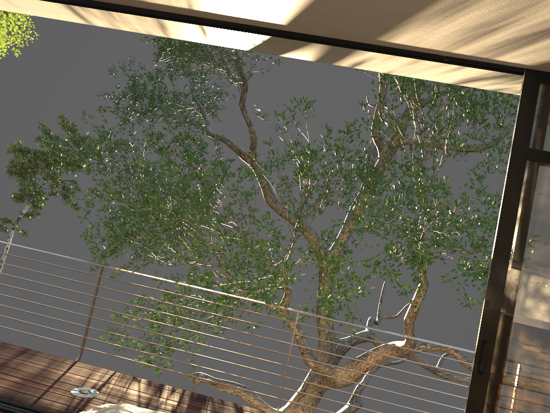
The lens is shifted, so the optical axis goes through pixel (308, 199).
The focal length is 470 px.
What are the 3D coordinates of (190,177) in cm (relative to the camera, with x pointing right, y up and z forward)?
(-180, 33, 729)

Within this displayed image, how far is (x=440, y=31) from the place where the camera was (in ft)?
7.42

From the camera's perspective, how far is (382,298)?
14.8 meters

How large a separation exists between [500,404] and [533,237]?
88cm

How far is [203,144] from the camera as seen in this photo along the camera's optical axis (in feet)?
32.0

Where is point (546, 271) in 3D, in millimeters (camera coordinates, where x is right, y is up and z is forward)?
(1246, -378, 2482)

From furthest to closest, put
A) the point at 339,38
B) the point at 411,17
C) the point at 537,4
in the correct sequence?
the point at 339,38 → the point at 411,17 → the point at 537,4

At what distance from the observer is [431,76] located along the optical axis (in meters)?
3.27

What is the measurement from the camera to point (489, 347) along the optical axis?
2467 mm

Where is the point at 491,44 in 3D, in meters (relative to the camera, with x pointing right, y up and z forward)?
(0.89, 0.75, 2.31)

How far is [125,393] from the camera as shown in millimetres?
3313

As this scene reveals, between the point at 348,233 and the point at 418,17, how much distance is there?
385 inches

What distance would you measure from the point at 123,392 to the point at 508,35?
3.26m

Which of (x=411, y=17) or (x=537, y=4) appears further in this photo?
(x=411, y=17)

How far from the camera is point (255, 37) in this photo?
312 cm

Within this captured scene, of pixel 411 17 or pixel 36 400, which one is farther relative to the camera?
pixel 36 400

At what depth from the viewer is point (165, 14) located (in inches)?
114

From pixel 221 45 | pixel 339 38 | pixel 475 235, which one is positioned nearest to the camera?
pixel 339 38

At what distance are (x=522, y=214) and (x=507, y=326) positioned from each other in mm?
595

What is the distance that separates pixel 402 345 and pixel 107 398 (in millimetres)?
6972

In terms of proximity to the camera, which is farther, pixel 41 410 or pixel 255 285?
pixel 255 285

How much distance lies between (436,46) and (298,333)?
26.6ft

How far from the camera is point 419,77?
11.2 feet
